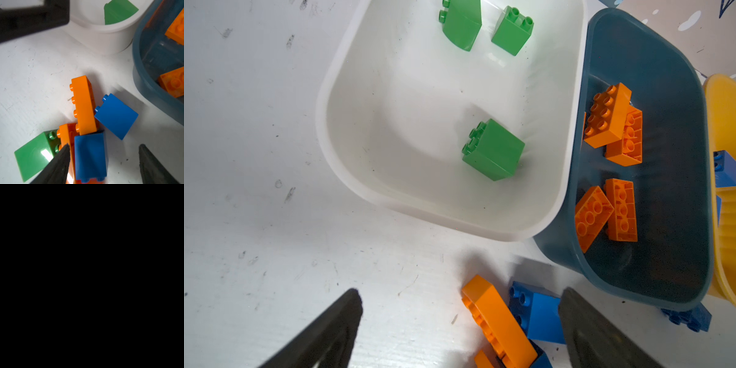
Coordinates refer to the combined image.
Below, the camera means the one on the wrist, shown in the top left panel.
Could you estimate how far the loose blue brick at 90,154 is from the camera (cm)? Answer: Roughly 10.8 cm
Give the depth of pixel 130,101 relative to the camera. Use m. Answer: Roughly 0.141 m
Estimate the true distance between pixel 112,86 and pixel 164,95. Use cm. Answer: Roughly 8.2 cm
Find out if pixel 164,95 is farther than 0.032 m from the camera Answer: Yes
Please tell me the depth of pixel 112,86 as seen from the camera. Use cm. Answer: Roughly 15.1 cm
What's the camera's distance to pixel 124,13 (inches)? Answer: Roughly 5.3 in
